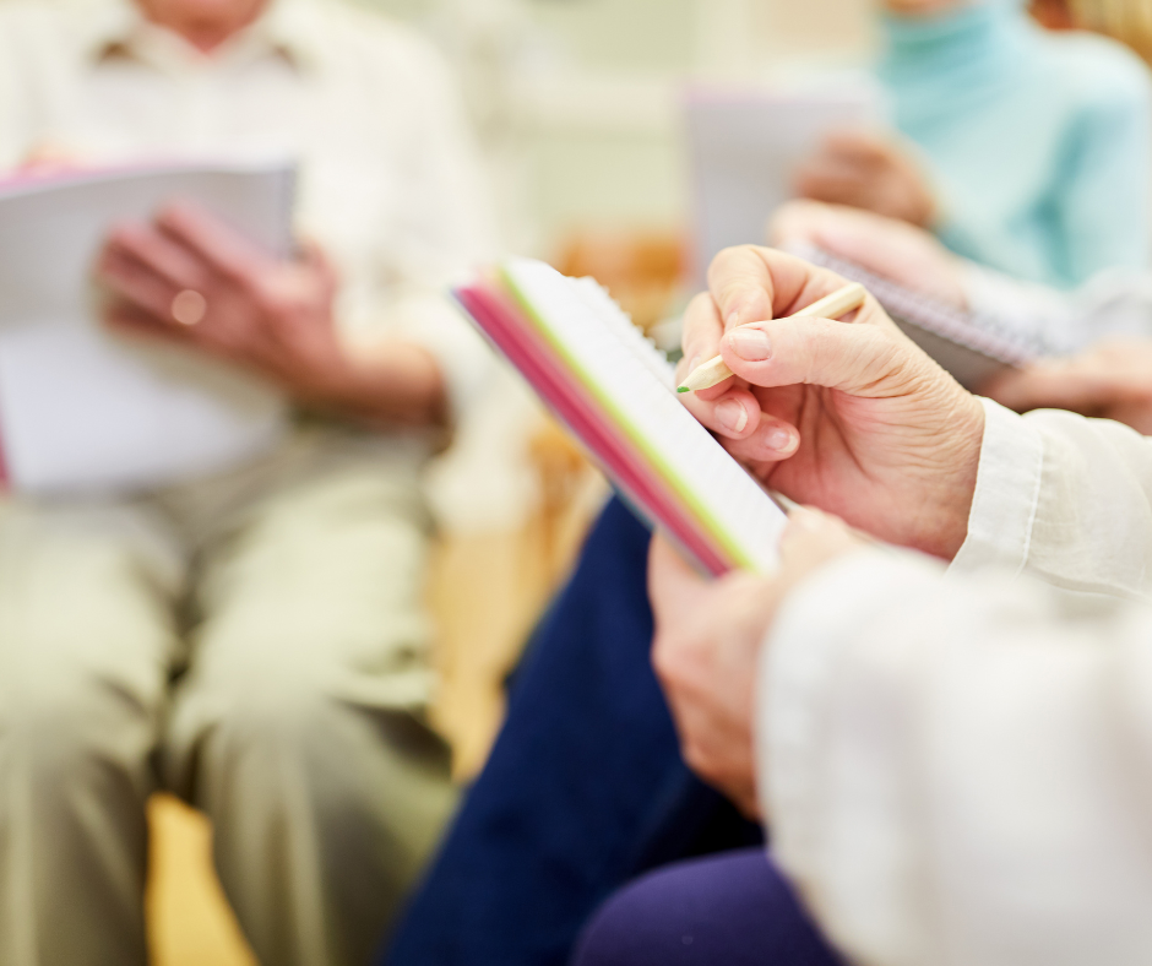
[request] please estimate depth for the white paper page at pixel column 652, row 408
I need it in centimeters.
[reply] 44.3
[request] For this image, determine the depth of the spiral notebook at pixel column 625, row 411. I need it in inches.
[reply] 17.0
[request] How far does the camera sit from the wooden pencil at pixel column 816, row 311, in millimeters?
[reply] 472
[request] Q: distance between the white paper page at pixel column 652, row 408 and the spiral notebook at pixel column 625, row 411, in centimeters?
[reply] 1.5
